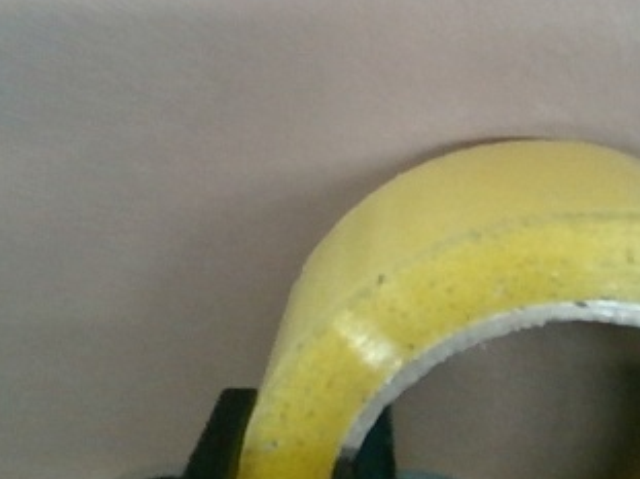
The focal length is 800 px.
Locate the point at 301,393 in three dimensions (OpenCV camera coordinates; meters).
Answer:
(-0.003, 0.024, 0.128)

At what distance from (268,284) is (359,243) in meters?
0.043

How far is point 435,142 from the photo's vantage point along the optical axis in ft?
0.553

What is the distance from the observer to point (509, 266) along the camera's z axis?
0.117 meters

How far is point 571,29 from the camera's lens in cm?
15.8

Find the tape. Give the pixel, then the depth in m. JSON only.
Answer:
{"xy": [552, 220], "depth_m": 0.115}

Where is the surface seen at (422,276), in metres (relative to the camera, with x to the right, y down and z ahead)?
(0.015, 0.005, 0.119)

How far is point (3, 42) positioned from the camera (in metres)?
0.173

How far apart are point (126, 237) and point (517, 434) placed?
0.330 feet

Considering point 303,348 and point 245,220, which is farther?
point 245,220

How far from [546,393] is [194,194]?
91 millimetres

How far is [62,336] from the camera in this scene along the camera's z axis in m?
0.193

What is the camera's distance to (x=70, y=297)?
0.190 m

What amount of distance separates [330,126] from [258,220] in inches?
1.06

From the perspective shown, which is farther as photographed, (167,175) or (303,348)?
(167,175)

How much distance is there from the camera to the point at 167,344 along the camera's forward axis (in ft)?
0.625

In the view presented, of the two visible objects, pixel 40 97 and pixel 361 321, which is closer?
pixel 361 321

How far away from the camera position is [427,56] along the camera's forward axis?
0.163 metres
